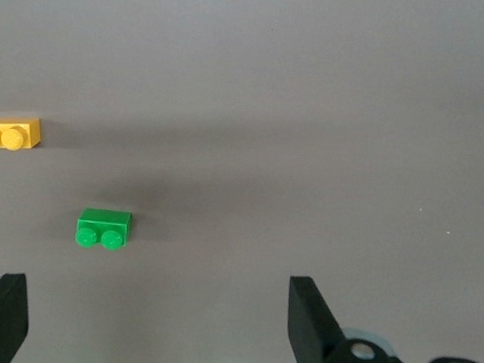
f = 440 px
Input: If a plate must go to the left of both the small orange-yellow two-stud plastic block seen at 14,135 and the green two-stud plastic brick seen at 105,227 in the image, which one must it go beside, the green two-stud plastic brick seen at 105,227 or the small orange-yellow two-stud plastic block seen at 14,135?
Output: The small orange-yellow two-stud plastic block.
Input: Coming at the green two-stud plastic brick seen at 105,227 from the side opposite the gripper: is that from the right or left in the image?
Output: Left.
Input: From the camera's view, is it false that the small orange-yellow two-stud plastic block seen at 14,135 is to the right of the gripper?
Output: Yes.
